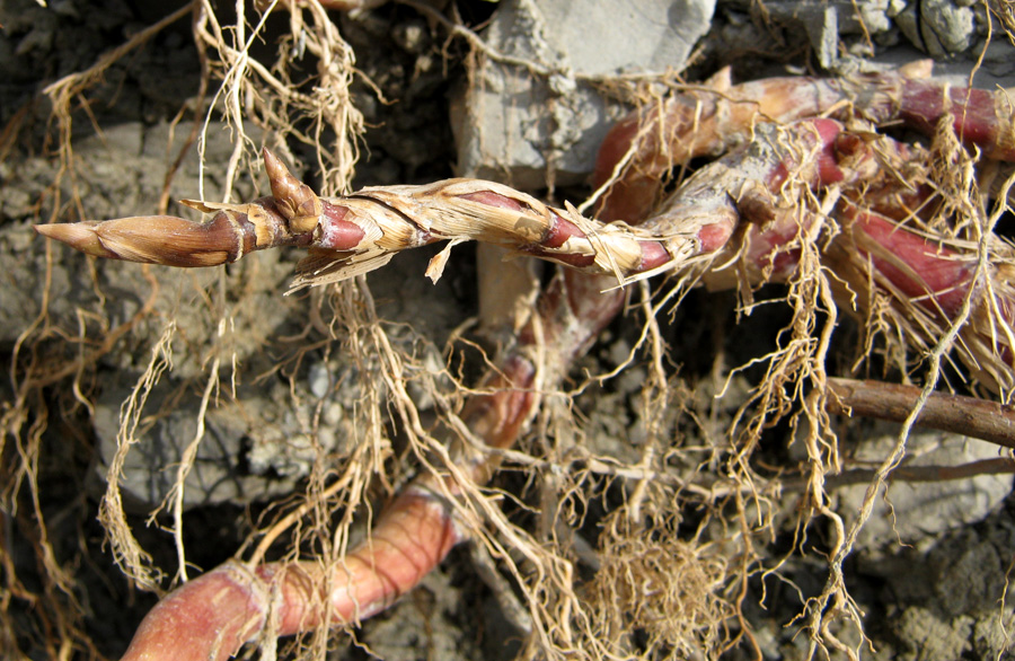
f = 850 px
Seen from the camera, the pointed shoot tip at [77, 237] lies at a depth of 6 in.
